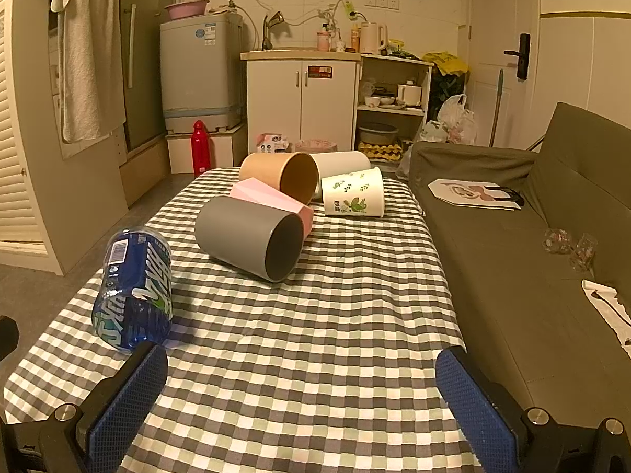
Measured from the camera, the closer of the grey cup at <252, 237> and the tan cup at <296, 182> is the grey cup.
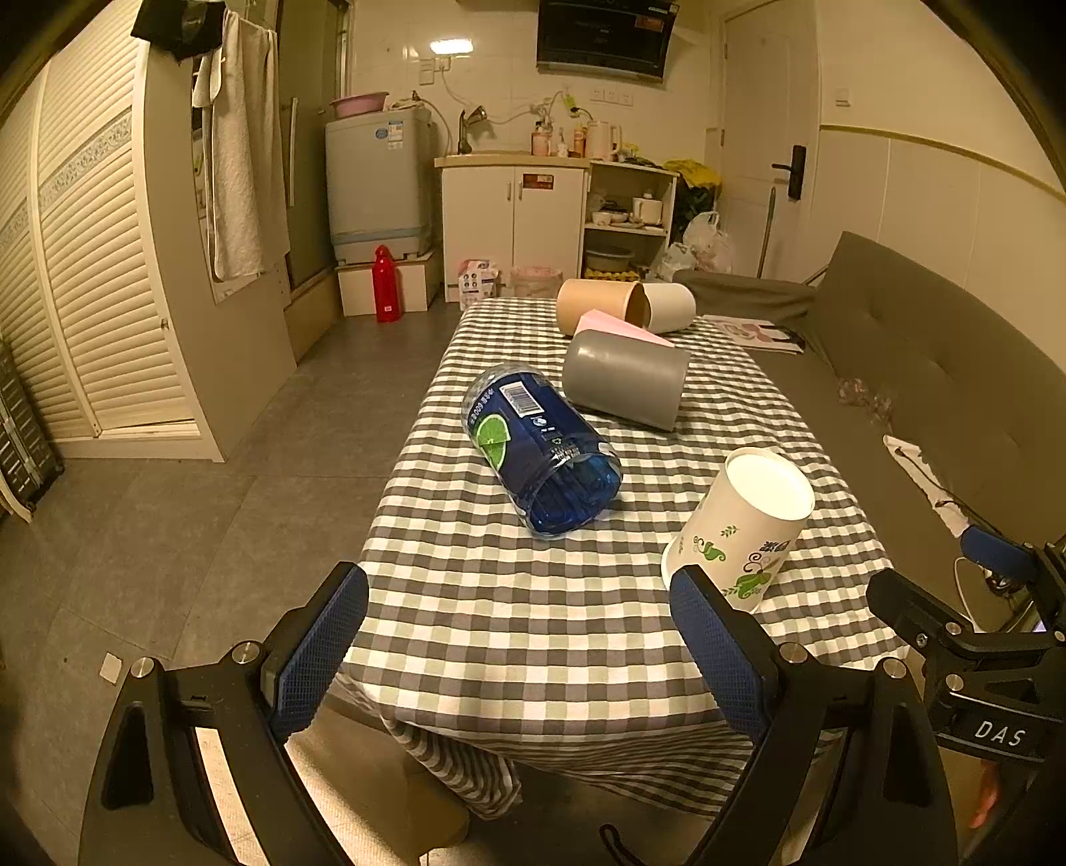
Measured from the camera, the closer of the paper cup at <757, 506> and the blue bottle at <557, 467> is the paper cup.
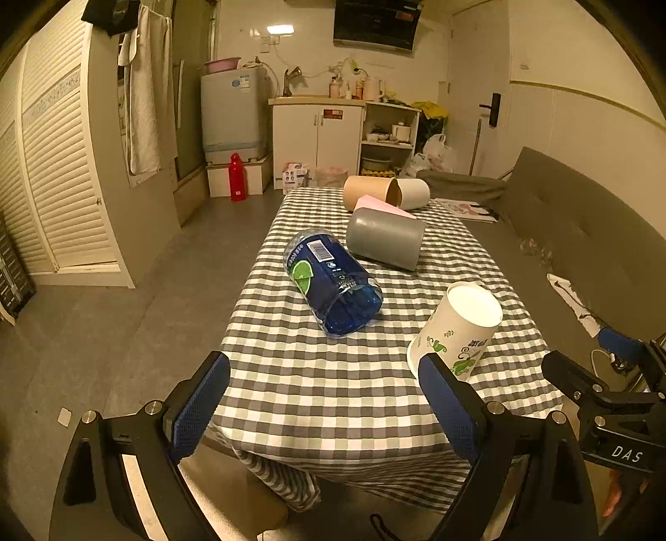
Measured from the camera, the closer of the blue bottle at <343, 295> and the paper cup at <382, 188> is the blue bottle.
